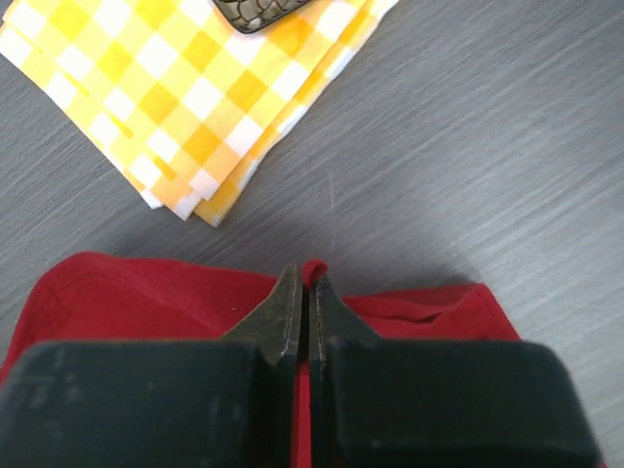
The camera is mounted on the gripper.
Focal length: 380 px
Operator: depth from camera for the spot at (x=523, y=89)
(Unit: metres) Reply in plain English.
Robot: About 0.266 metres from the camera.
Operator: Judge whether the spot at (x=225, y=92) lies more than 0.2 metres away from the camera.
Robot: Yes
Operator: What's the z-distance of the spot at (x=519, y=80) from the camera? (Unit: metres) Reply in plain English.
Robot: Close to 0.266 metres.
Operator: What's the 3D distance the spot at (x=523, y=89) to the spot at (x=559, y=68)? (Unit: metres) Reply in plain English.
Robot: Just about 0.027 metres.
